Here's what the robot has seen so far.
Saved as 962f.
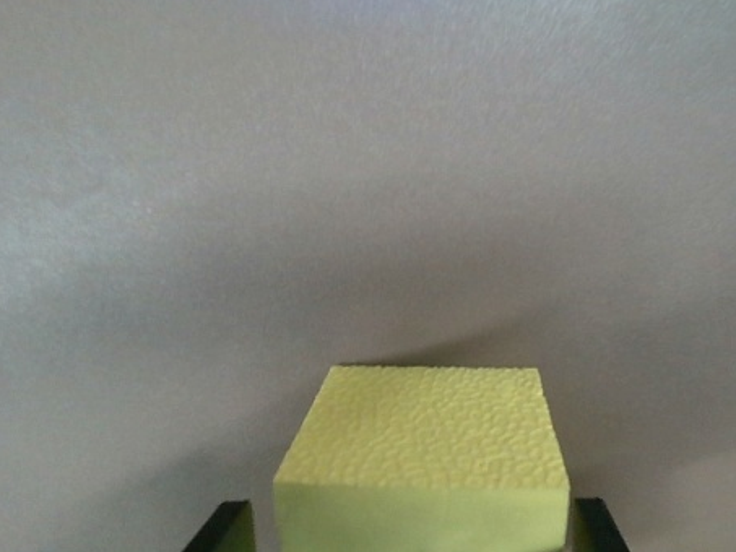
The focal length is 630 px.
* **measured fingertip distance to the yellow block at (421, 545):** 3.7 cm
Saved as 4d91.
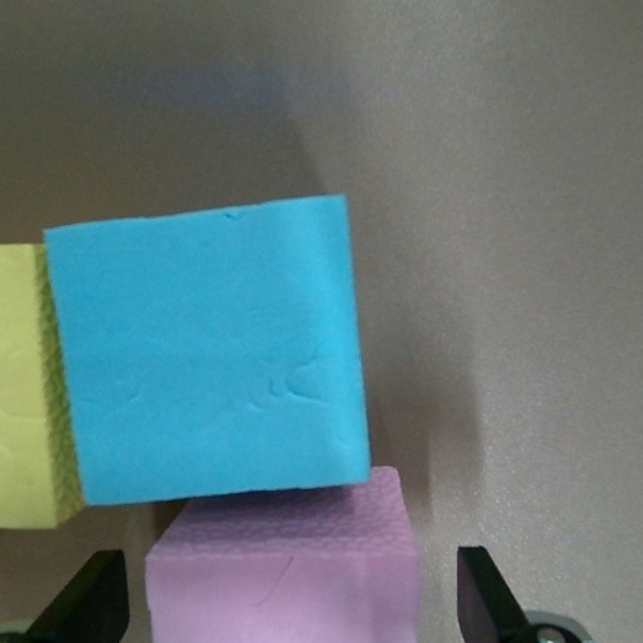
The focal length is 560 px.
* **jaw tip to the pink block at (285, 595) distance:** 4.8 cm
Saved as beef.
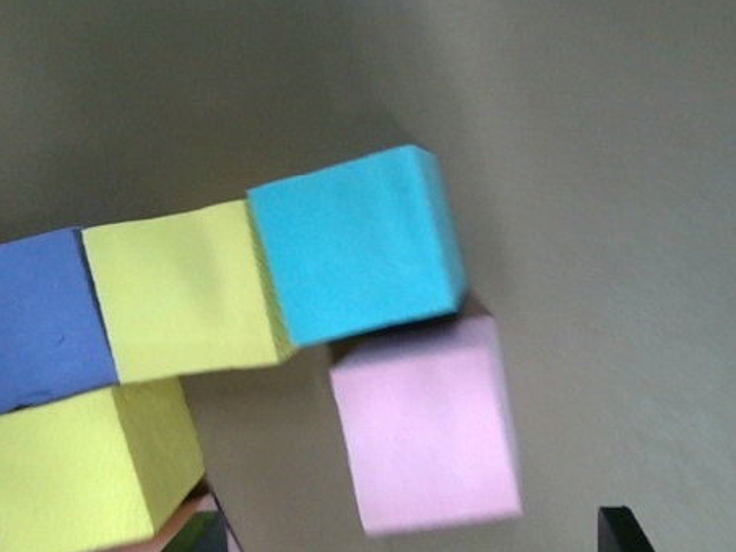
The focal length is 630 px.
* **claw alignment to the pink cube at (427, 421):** 0.2 cm to the right, then 0.5 cm up
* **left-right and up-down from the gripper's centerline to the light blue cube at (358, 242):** 2.1 cm to the left, then 6.8 cm up
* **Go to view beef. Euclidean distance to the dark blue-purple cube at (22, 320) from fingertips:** 16.4 cm
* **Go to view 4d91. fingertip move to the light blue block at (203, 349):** 1.4 cm to the left, then 6.6 cm up, then 4.8 cm back
